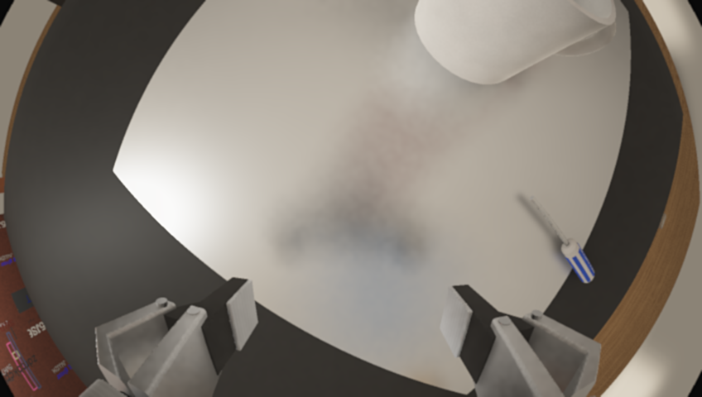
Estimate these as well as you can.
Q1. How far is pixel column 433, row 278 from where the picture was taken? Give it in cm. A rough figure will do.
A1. 14

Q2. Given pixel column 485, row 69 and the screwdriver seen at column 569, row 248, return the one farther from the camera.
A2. screwdriver seen at column 569, row 248

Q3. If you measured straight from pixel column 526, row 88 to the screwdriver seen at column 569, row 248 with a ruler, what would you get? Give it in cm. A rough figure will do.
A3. 12

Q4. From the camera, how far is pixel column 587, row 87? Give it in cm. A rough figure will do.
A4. 12

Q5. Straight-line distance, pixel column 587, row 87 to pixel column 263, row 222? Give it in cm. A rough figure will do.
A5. 28

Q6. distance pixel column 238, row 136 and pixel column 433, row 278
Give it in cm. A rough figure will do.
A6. 15

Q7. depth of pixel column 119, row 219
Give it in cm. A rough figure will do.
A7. 14

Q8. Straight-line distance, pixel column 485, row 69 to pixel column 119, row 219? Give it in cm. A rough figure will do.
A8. 29

